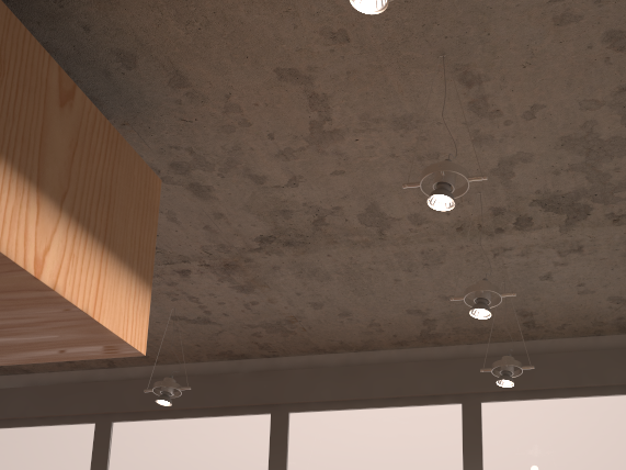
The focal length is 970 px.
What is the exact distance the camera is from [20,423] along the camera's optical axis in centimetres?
550

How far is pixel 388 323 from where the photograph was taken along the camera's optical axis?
471 cm

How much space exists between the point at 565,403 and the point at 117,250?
2.73 m

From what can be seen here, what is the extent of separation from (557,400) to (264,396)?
60.2 inches

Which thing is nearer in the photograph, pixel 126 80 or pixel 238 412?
pixel 126 80

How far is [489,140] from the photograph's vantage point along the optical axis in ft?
10.4

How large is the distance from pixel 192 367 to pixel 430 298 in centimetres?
159

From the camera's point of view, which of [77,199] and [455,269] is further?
[455,269]

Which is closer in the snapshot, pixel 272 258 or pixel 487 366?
pixel 272 258

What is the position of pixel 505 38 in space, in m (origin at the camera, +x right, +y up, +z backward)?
(0.53, 0.53, -2.71)

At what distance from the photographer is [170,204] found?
12.1 feet

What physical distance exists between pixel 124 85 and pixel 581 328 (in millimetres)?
2680

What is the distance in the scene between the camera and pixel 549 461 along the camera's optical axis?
4559 millimetres

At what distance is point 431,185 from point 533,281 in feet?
3.23

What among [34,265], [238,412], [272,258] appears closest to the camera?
[34,265]

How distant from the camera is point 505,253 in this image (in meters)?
3.94

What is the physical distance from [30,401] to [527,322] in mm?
2818

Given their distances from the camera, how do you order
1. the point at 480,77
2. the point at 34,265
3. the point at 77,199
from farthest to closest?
the point at 480,77, the point at 77,199, the point at 34,265

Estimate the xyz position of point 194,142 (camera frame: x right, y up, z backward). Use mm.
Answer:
(-385, 298, -3273)

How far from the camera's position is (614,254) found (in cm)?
391

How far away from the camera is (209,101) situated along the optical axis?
3.06m

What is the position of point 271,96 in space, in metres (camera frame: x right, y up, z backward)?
(-0.12, 0.41, -3.01)

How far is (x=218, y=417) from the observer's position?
17.0 ft
